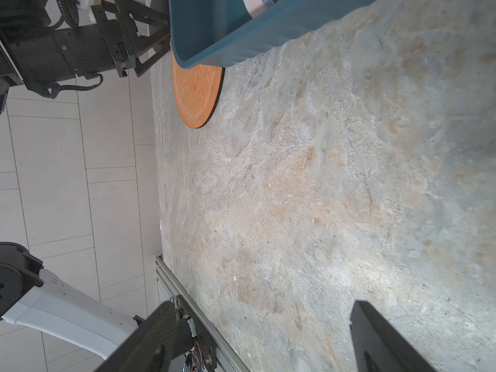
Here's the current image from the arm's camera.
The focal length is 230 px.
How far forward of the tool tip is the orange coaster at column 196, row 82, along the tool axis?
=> approx. 36.9cm
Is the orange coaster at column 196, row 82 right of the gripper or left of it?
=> left
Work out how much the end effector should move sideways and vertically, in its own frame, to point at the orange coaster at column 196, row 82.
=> left 12.2cm / up 4.8cm
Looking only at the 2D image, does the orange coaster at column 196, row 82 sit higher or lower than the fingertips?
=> higher
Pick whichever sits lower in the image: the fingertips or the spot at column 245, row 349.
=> the spot at column 245, row 349
